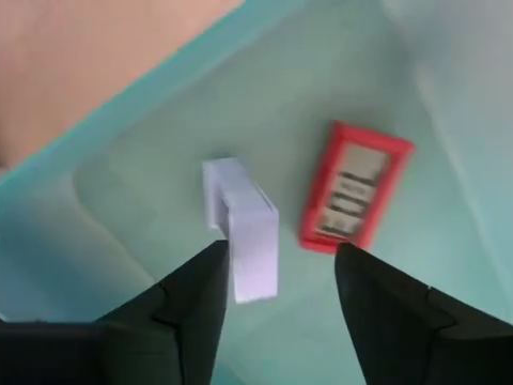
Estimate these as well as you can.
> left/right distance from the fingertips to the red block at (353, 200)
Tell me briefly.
Close to 1.6 inches to the right.
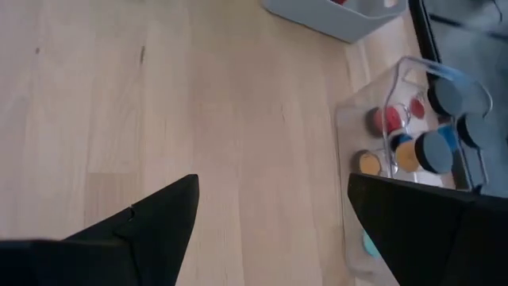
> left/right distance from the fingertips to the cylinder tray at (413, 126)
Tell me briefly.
Close to 7.9 inches to the right.
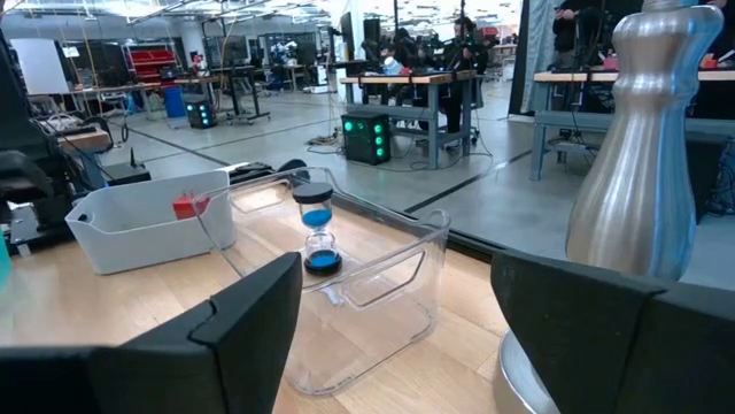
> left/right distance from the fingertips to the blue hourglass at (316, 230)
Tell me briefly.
Close to 2.8 inches to the left.
